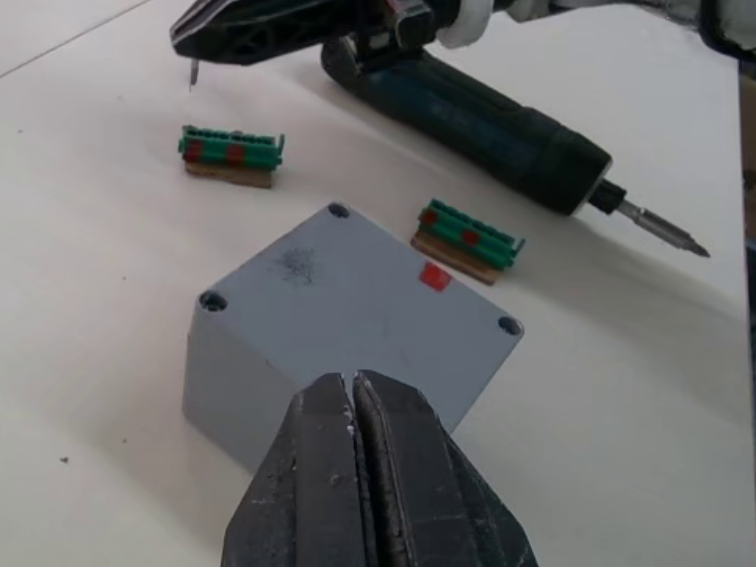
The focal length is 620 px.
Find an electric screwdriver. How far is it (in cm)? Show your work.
Position in the image: (479, 127)
Edge pixels: (500, 180), (538, 110)
Span in pixels = √((538 − 500)² + (180 − 110)²) = 80 px
Real span ≈ 4.2 cm
Depth = focal length × real span / span in pixels = 620 × 4.2 / 80 = 32.5 cm
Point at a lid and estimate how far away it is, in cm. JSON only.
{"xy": [357, 290], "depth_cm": 19.0}
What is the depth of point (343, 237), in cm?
20.3
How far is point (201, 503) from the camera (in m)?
0.199
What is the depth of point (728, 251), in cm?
35.8
